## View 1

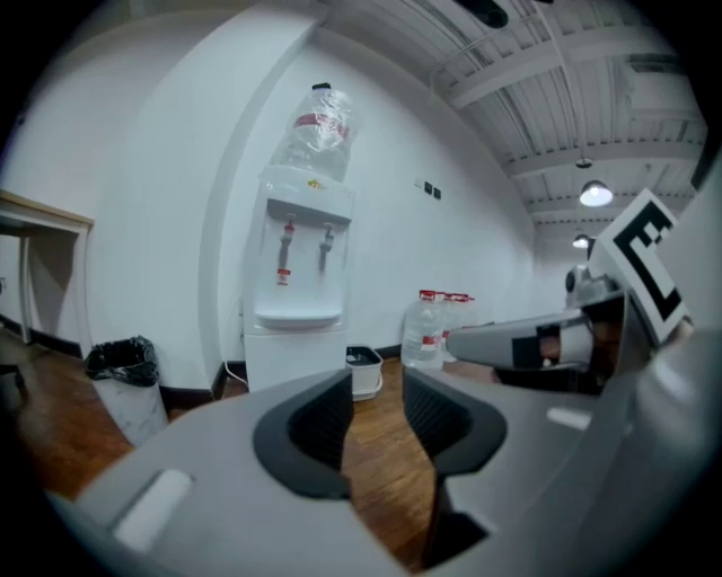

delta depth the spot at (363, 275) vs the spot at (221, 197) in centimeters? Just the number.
48.0
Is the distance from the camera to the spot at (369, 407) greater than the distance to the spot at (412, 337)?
Nope
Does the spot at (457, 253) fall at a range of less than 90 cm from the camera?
Nope
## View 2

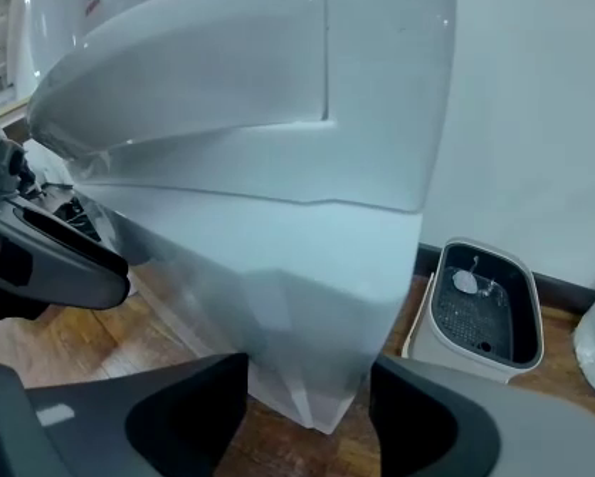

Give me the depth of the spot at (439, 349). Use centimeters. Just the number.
20.7
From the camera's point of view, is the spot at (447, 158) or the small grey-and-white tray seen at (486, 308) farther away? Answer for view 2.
spot at (447, 158)
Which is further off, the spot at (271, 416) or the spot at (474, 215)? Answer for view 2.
spot at (474, 215)
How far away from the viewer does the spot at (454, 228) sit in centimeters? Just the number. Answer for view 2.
38.7
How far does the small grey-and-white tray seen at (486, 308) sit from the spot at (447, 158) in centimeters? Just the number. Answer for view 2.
27.3
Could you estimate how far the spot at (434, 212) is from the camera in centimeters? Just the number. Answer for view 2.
39.3
